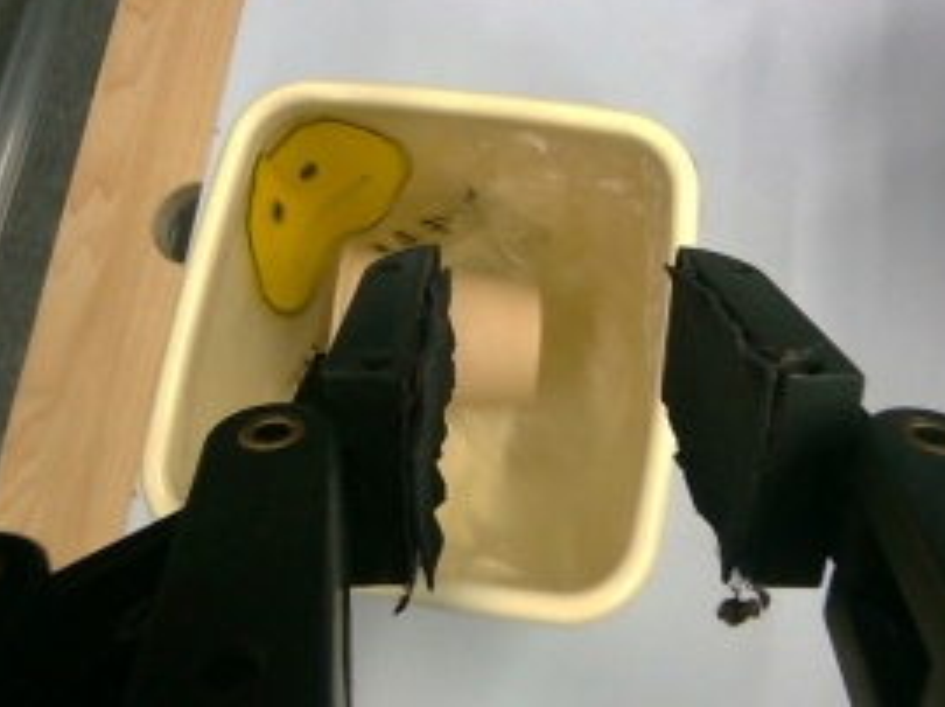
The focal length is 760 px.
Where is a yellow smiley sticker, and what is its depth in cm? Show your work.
Location: (334, 173)
Opposite edges: (256, 262), (369, 133)
Apparent size = sqrt((369 - 256)**2 + (262 - 133)**2) = 171 px
Actual size ~ 6.3 cm
Distance from the camera = focal length * actual size / apparent size = 760 * 6.3 / 171 = 28.0 cm
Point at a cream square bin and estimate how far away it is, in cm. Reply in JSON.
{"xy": [551, 190], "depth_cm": 30.1}
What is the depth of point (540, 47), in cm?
41.4
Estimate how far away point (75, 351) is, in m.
0.428
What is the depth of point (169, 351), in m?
0.237
